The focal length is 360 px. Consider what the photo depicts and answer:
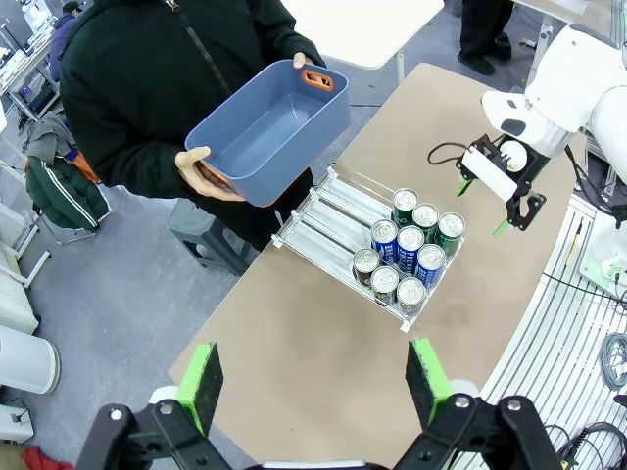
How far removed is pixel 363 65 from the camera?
108.5cm

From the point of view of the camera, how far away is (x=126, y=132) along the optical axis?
24.90 inches

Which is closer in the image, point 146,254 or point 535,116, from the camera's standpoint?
point 535,116

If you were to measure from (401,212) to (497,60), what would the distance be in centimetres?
226.4

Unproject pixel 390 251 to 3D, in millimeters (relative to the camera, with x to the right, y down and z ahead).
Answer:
(149, 28, 682)

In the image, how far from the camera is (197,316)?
179.3 cm

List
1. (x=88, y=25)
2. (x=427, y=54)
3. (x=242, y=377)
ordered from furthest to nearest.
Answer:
1. (x=427, y=54)
2. (x=242, y=377)
3. (x=88, y=25)

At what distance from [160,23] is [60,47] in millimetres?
3236

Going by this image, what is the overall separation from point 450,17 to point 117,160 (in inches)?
114.66

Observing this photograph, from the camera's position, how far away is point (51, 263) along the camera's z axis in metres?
2.216

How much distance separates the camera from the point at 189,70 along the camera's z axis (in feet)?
1.951

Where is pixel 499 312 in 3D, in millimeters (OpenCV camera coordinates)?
(398, 164, 677)

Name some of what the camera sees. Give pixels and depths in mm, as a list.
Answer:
- dispenser (328, 210): 863 mm
- blue tub (269, 132): 691 mm

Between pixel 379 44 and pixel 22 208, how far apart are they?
11.699ft

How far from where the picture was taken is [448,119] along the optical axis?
906 mm

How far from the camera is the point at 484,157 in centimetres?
37.7

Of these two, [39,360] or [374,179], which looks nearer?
[374,179]

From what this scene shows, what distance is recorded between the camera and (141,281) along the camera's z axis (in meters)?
1.961
